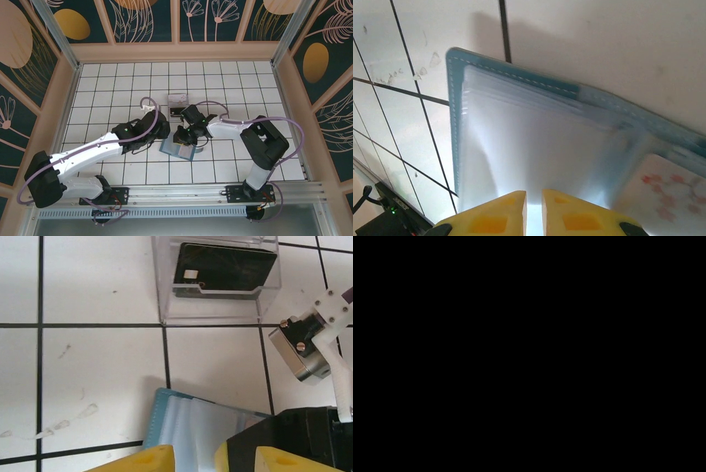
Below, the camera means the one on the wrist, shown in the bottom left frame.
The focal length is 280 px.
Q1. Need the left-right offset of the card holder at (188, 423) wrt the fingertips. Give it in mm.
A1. 22 mm to the left

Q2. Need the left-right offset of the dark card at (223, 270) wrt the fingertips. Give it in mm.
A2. 9 mm to the right

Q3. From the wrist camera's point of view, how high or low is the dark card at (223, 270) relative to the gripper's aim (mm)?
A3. 31 mm up

